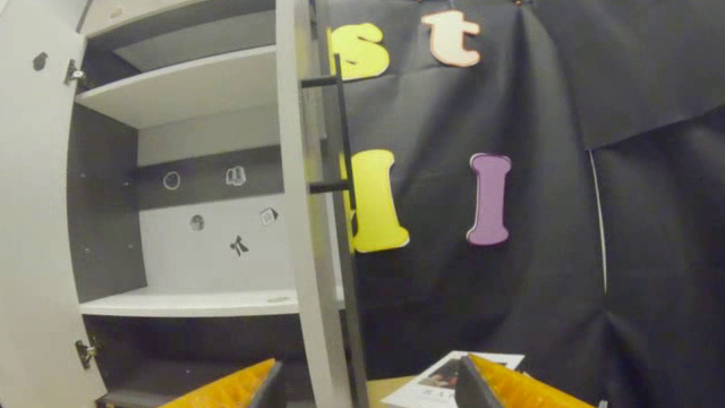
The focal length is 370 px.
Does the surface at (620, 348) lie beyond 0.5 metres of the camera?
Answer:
yes
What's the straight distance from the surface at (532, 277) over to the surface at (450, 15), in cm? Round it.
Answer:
99 centimetres
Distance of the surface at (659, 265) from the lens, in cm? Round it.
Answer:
69 centimetres
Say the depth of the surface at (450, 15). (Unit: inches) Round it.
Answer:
42 inches
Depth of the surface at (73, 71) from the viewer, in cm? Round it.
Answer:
47 centimetres
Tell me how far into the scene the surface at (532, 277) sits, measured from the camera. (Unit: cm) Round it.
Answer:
96 centimetres
